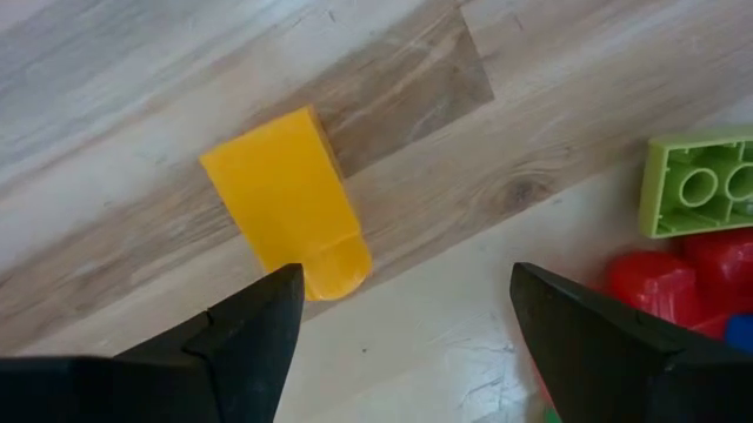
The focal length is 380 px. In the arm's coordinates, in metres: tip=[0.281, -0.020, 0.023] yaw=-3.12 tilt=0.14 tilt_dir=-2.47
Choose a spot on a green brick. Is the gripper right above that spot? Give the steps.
Green brick: pixel (697, 192)
Where the gripper would land: (394, 240)
Error right in the image ≈ 0.100 m
Error up in the image ≈ 0.021 m
Image right, in the arm's axes = (cos(yaw), sin(yaw)) = (cos(-3.12), sin(-3.12)) = (-1.000, -0.022)
Image up, in the arm's axes = (-sin(yaw), cos(yaw)) = (0.022, -1.000)
Move = error right × image right + error up × image up = 0.100 × (-1.000, -0.022) + 0.021 × (0.022, -1.000) = (-0.100, -0.023) m
New position = tip + move = (0.281, -0.020) + (-0.100, -0.023) = (0.181, -0.043) m
Distance to move = √((-0.100)² + (-0.023)²) = 0.103 m
Lined up (within 0.02 m)? 0.103 ≥ 0.02, so no
